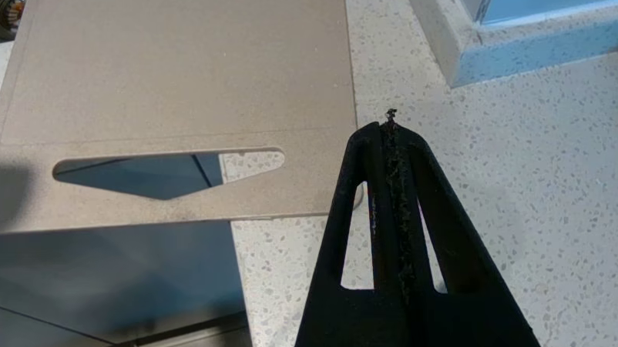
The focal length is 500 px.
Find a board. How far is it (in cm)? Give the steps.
Pixel: (182, 32)
Endpoints: (10, 56), (350, 56)
Size in pixels = 350 - 10 = 340 px
Real size ≈ 25.2 cm
Depth = focal length * real size / size in pixels = 500 * 25.2 / 340 = 37.1 cm
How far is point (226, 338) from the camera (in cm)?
111.3
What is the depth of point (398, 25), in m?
0.384
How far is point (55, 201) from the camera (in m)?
0.313
